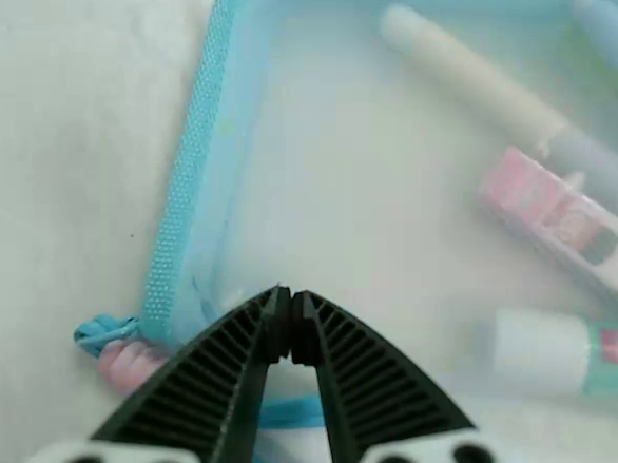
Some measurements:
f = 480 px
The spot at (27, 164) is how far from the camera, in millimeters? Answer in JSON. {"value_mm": 204}
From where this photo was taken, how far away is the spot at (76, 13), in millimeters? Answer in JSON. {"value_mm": 212}
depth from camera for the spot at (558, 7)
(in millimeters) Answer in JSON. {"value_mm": 191}
